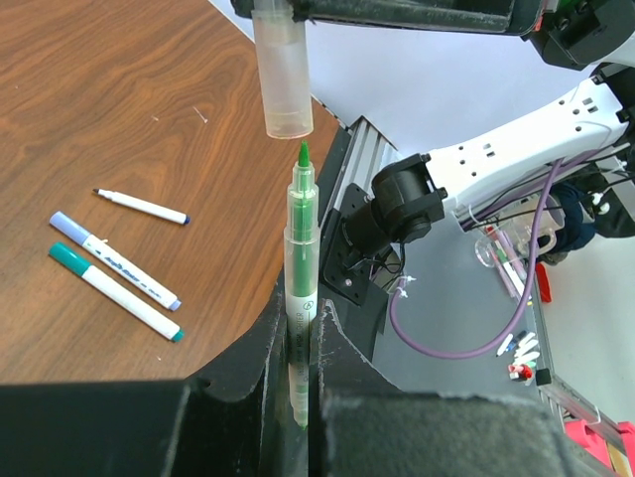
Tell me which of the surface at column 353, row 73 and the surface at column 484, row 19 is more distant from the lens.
surface at column 353, row 73
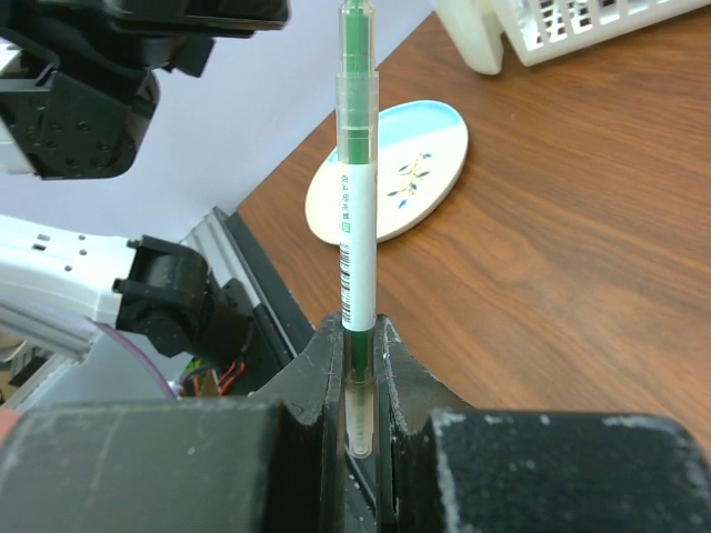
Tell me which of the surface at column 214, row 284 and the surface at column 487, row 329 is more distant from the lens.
surface at column 214, row 284
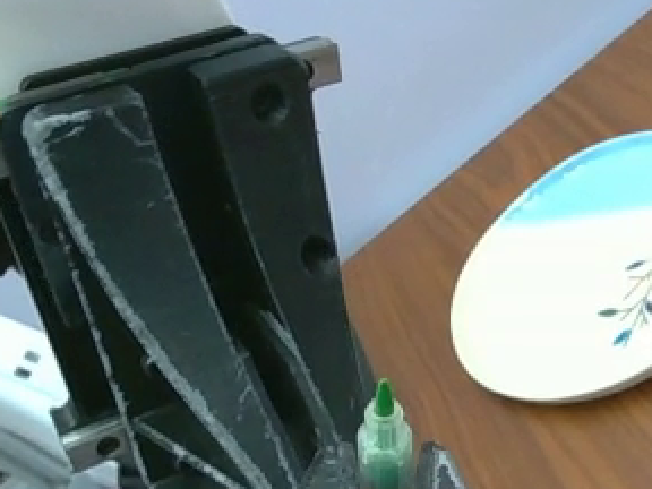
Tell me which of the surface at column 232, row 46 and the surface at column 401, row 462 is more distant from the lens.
surface at column 232, row 46
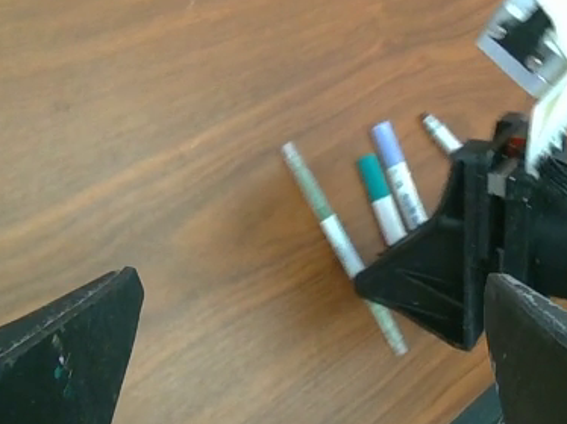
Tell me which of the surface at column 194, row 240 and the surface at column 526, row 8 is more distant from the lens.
surface at column 194, row 240
